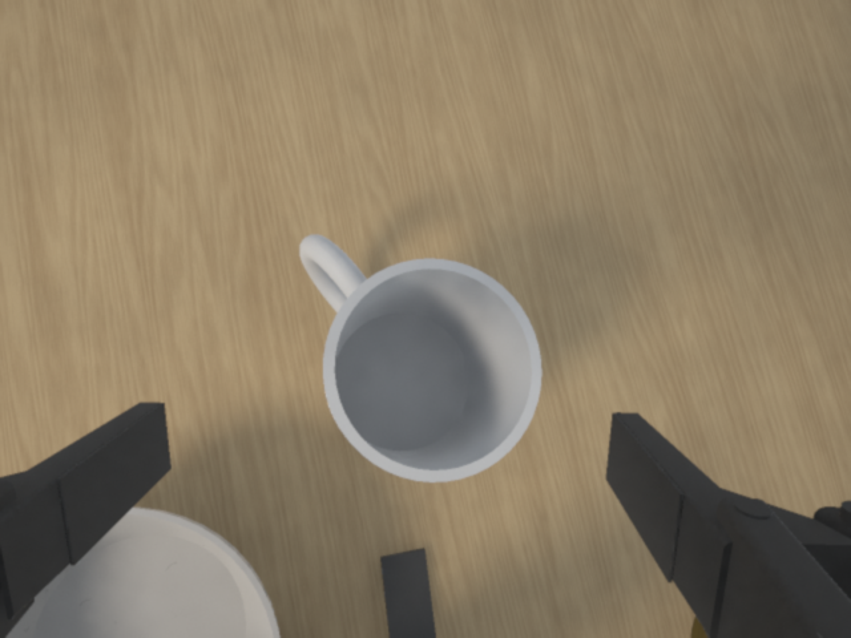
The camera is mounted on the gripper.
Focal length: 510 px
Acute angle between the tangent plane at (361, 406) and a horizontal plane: 0°
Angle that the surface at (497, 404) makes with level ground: 90°
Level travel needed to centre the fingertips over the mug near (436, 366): 3.2 centimeters
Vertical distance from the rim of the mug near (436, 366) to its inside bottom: 7.9 centimeters
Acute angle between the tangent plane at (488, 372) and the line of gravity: 1°
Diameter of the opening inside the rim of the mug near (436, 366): 6.8 centimeters
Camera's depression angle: 75°
